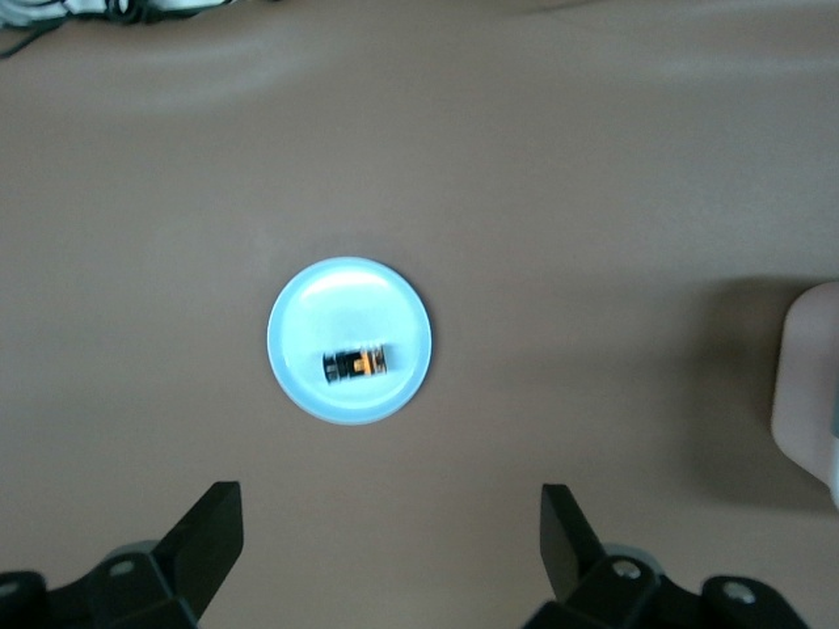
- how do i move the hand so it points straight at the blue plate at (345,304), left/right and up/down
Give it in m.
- left 0.078 metres and up 0.044 metres
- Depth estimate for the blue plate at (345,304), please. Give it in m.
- 0.572 metres
